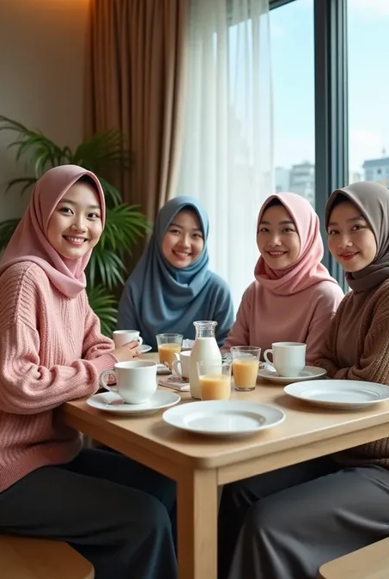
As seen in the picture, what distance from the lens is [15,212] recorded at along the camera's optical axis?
392 cm

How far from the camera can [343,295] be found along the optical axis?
83.9 inches

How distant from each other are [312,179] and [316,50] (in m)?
0.58

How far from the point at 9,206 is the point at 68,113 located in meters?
0.73

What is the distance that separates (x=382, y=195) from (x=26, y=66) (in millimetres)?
2798

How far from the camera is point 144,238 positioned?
3724 mm

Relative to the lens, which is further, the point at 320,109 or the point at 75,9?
the point at 75,9

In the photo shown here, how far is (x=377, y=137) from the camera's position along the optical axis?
2.73m

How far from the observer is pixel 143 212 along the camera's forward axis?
3.66 m

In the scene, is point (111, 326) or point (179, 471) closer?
point (179, 471)

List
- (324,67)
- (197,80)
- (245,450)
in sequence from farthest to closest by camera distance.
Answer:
(197,80)
(324,67)
(245,450)

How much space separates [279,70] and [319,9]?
0.40m

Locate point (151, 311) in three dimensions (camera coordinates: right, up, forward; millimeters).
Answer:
(-185, -94, 2707)

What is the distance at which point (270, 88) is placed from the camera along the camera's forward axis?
2987mm

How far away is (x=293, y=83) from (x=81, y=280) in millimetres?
1770

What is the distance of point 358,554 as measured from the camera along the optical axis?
132 centimetres

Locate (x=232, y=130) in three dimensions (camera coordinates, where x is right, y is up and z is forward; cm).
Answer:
(19, 81, 319)

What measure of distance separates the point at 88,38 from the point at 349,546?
11.7 ft

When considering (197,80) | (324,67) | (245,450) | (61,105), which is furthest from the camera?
(61,105)

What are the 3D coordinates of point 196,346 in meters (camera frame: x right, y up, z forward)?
(0.00, -0.15, 1.59)

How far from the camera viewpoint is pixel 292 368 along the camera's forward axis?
1712mm

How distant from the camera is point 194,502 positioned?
1.14m

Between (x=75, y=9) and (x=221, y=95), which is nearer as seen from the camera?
(x=221, y=95)
